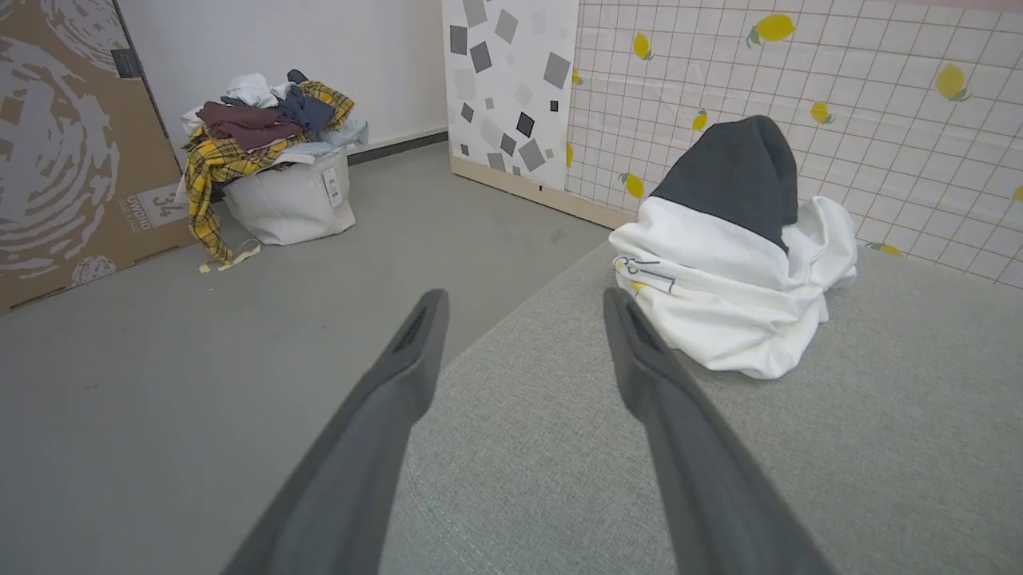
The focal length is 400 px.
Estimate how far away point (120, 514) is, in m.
0.590
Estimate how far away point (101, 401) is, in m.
0.771
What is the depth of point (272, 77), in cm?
139.5
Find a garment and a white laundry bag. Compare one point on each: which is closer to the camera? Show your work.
Garment: pixel (730, 180), depth ≈ 31.1 cm
White laundry bag: pixel (285, 202), depth ≈ 113.1 cm
Comparison: 31.1 < 113.1
Closer to the camera: garment
